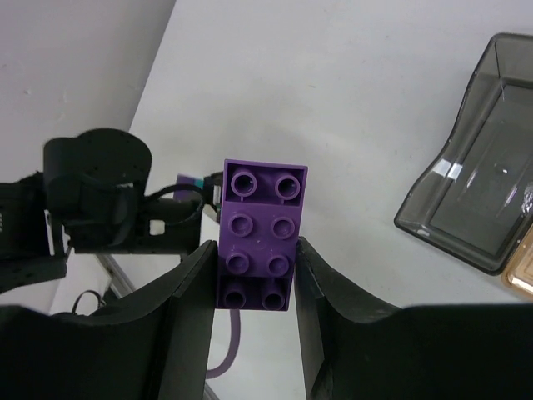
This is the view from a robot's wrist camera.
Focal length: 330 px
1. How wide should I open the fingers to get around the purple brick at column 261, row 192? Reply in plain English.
Maybe 3.0 cm.
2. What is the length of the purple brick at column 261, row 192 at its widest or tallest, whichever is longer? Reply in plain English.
5.9 cm.
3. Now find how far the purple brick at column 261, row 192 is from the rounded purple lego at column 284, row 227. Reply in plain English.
I get 1.6 cm.
